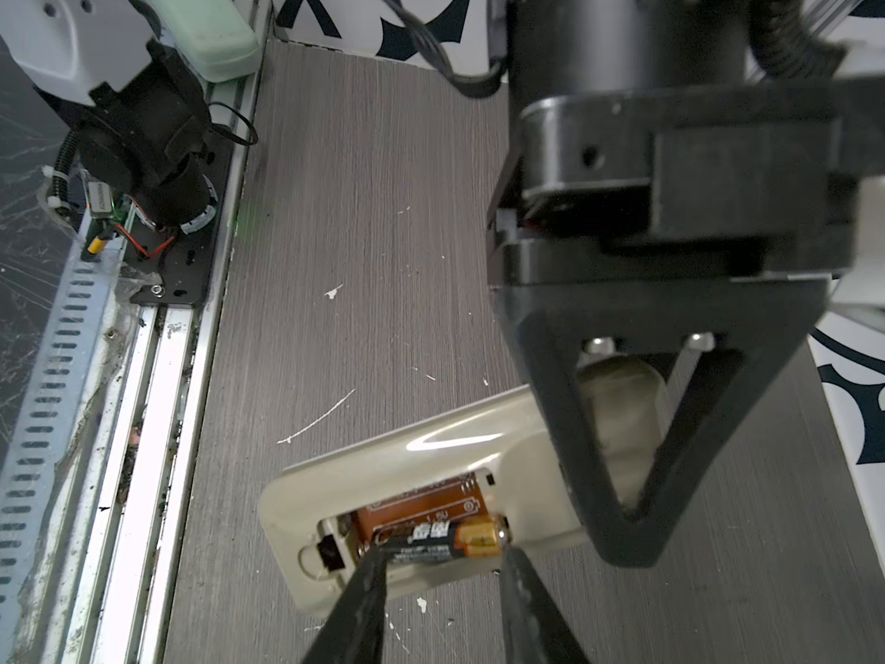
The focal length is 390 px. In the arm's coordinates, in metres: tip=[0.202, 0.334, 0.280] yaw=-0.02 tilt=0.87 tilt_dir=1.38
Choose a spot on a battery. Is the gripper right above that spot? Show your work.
Battery: pixel (420, 549)
Spot straight below the gripper: (420, 553)
Gap right in the image ≈ 0.000 m
Gap up in the image ≈ 0.001 m
Image right, in the arm's axes = (cos(yaw), sin(yaw)) = (cos(-0.02), sin(-0.02)) = (1.000, -0.020)
Image up, in the arm's axes = (-sin(yaw), cos(yaw)) = (0.020, 1.000)
Move = gap right · image right + gap up · image up = 0.000 · (1.000, -0.020) + 0.001 · (0.020, 1.000) = (0.000, 0.001) m
New position = tip + move = (0.202, 0.334) + (0.000, 0.001) = (0.202, 0.335) m
Distance to move = √(0.000² + 0.001²) = 0.001 m
Lined up (within 0.02 m)? 0.001 < 0.02, so yes
